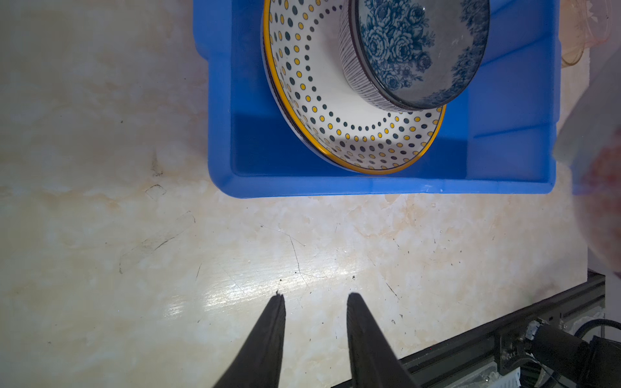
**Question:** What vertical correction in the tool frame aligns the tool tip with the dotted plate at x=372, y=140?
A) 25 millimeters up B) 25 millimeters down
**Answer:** A

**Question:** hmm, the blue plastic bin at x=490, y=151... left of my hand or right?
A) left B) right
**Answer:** B

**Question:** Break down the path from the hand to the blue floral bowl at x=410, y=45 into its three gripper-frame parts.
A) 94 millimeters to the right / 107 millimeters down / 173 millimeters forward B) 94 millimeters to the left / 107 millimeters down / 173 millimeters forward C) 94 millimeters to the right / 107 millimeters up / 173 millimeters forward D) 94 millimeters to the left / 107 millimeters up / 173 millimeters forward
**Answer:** C

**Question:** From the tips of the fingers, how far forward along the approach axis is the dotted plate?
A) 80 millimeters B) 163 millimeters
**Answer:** B

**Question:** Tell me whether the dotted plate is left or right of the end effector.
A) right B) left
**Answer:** A

